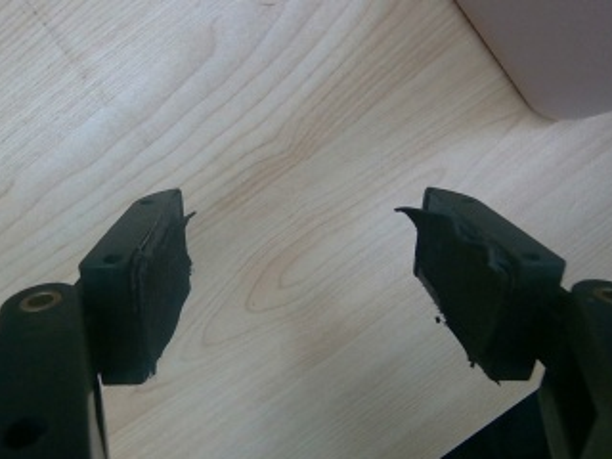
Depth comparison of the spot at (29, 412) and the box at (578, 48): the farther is the box at (578, 48).
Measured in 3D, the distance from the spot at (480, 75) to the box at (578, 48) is 2 in.
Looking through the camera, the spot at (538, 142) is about 9 in away.
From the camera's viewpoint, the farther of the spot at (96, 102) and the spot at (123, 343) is the spot at (96, 102).
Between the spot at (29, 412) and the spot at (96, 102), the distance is 8 in.
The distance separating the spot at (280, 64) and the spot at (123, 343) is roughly 7 in.
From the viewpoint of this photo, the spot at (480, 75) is 9 in away.
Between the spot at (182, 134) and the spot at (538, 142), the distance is 7 in.
